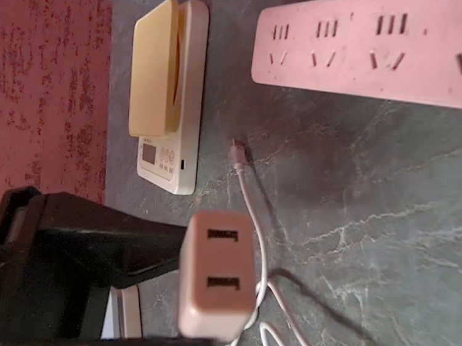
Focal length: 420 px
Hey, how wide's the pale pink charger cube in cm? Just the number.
2.9
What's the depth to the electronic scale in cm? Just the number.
38.9
